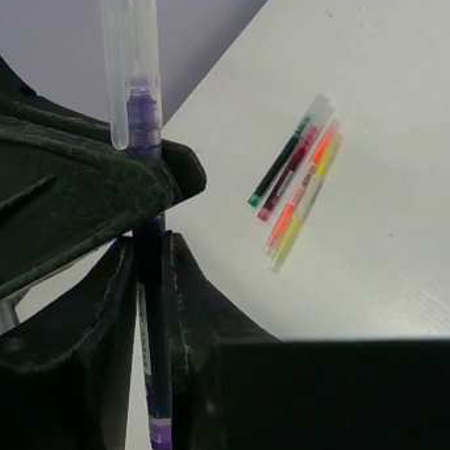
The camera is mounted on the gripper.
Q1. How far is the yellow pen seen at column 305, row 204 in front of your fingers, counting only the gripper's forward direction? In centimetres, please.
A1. 21.9 centimetres.

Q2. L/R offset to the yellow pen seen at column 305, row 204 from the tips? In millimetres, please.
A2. Close to 137 millimetres right.

